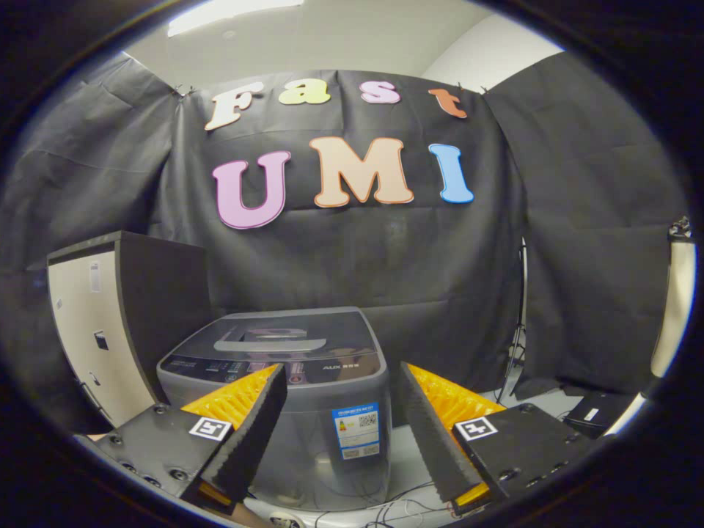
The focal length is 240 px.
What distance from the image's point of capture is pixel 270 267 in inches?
28.20

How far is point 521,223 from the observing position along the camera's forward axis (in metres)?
0.812

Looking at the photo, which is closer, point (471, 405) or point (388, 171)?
point (471, 405)

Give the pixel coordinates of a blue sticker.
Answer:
(356, 430)

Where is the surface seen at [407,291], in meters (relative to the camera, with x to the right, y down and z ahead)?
(0.177, 0.099, 0.747)

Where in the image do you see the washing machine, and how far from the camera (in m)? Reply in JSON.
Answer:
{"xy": [307, 396], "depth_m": 0.246}

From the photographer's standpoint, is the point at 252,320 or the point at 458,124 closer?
the point at 252,320

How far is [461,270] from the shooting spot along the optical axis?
2.496 ft

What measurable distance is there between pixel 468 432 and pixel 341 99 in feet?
3.740

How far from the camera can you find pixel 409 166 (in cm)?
78.1

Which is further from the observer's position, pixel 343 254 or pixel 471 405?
pixel 343 254

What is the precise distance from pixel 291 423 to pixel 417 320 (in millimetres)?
587

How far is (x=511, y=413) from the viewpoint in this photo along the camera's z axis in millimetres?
63

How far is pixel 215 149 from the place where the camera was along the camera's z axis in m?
0.727

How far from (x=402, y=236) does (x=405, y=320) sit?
31.1 centimetres

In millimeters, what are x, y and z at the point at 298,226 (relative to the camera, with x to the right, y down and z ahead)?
(-165, -133, 728)

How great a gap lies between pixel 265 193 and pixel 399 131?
57.6 cm

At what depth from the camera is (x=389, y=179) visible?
0.760 m

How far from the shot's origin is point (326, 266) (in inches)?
28.82
